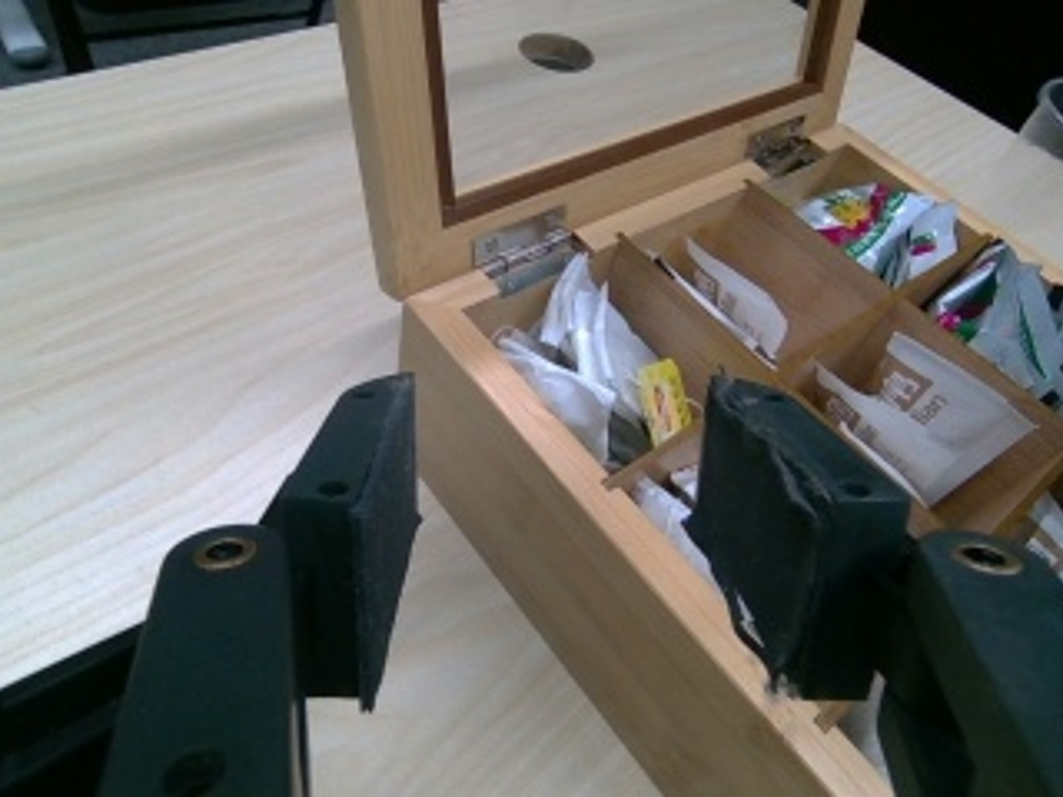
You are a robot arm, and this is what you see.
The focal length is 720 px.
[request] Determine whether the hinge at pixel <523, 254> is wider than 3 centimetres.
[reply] nope
